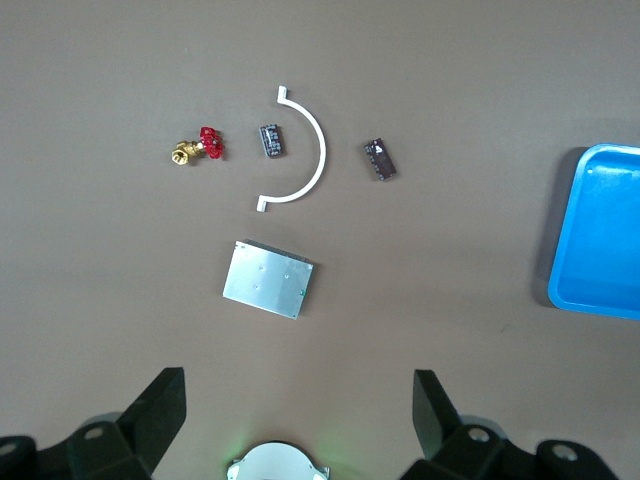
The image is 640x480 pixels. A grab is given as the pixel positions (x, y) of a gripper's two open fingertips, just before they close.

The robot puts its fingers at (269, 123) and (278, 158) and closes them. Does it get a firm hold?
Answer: Yes

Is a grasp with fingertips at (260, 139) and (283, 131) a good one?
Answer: Yes

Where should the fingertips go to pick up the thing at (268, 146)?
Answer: [[259, 144], [287, 138]]

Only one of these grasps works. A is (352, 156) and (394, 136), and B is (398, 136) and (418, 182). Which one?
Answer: A

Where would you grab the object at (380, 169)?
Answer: [[366, 166], [393, 153]]

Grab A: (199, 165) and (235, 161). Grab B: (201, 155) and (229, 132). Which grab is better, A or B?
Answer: B

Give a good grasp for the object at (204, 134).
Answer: [[195, 144], [235, 141]]

